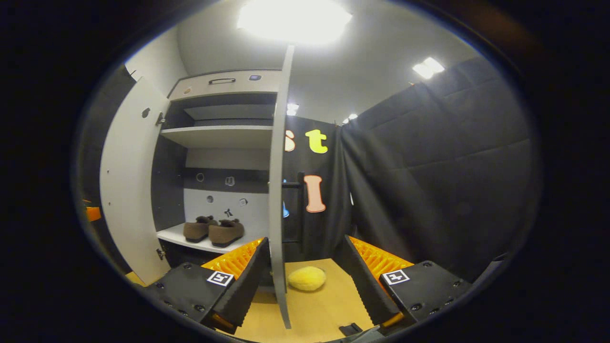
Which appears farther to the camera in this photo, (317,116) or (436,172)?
(317,116)

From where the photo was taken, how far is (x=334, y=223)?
1126 mm

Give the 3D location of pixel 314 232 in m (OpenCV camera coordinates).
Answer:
(0.069, 0.507, 1.098)

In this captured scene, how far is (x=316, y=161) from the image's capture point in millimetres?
1278

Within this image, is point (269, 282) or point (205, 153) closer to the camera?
point (269, 282)

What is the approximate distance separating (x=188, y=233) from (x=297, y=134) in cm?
119.7

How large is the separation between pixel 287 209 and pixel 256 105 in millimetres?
804

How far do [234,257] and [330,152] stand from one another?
131.3 cm

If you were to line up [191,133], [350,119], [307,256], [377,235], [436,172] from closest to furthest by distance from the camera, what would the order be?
[191,133] < [436,172] < [377,235] < [307,256] < [350,119]

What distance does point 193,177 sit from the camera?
2.049 feet

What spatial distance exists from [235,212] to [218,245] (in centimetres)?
26.2

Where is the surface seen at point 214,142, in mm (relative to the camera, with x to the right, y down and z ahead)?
(-413, -165, 582)

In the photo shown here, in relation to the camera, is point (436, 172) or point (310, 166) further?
point (310, 166)

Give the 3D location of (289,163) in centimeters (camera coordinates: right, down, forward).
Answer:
(-13.5, -10.7, 120.8)

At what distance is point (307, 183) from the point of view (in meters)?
1.189

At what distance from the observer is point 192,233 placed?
15.17 inches

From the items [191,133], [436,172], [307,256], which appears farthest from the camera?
[307,256]

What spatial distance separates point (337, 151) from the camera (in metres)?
1.350

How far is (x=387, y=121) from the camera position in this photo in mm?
878

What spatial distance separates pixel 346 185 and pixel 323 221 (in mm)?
383

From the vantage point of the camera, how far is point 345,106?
1.425 m

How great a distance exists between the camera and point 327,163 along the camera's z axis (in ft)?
4.251

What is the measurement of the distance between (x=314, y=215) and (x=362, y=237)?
1.374 ft
